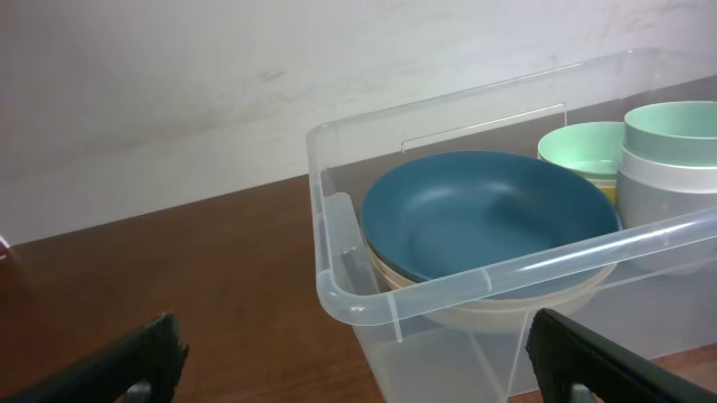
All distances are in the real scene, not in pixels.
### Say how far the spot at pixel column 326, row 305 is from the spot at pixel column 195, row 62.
approx. 494 mm

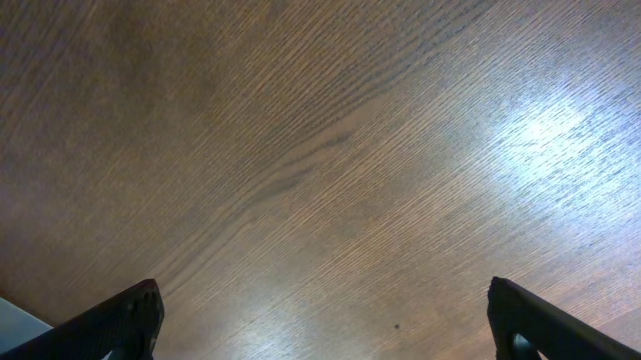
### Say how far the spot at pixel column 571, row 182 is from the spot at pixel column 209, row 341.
approx. 341 mm

